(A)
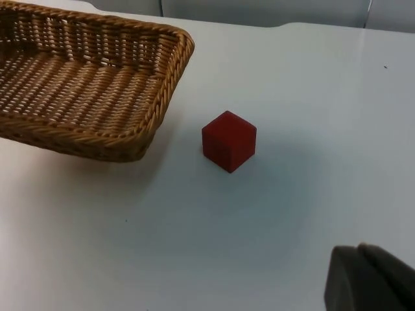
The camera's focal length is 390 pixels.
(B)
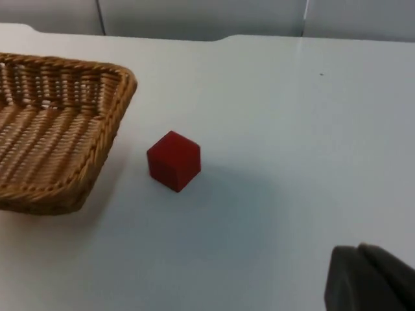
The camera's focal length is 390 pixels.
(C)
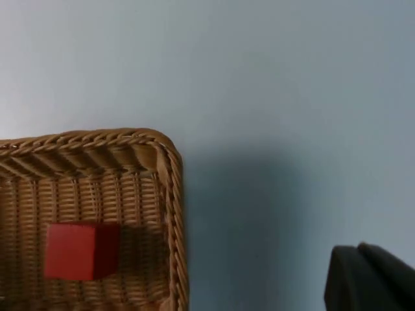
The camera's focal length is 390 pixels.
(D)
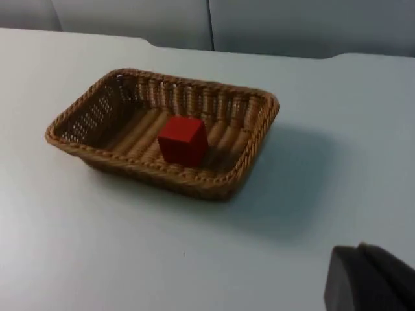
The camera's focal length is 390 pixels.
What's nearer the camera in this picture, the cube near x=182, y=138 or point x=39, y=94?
The cube near x=182, y=138, by the look of it.

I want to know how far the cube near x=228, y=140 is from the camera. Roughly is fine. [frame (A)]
It's 48 centimetres away.

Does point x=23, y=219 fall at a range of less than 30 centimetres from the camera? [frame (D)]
no

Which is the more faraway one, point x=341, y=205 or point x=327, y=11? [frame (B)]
Point x=327, y=11 lies farther out.

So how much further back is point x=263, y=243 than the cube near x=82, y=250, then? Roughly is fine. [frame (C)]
Roughly 6 centimetres.

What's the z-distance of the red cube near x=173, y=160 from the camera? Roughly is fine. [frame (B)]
Maybe 49 centimetres.

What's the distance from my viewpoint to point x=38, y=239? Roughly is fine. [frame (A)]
It's roughly 45 centimetres from the lens.

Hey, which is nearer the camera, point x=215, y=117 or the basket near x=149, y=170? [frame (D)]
It looks like the basket near x=149, y=170 is nearer.

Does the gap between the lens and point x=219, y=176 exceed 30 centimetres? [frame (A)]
yes

